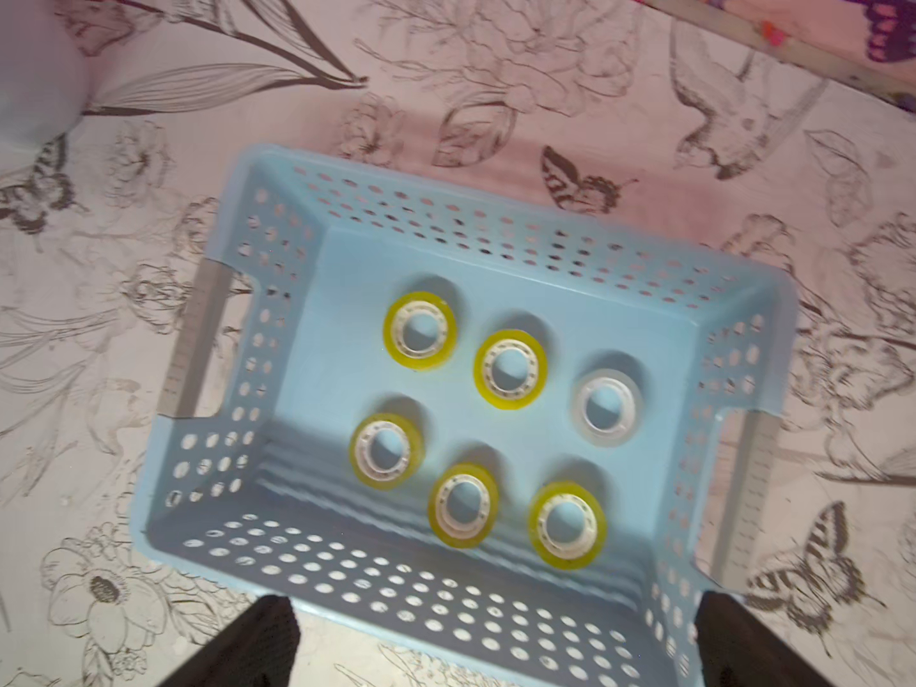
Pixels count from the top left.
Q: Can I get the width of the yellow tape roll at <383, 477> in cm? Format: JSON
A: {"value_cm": 4.7}
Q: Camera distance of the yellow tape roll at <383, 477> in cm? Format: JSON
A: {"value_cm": 28.3}
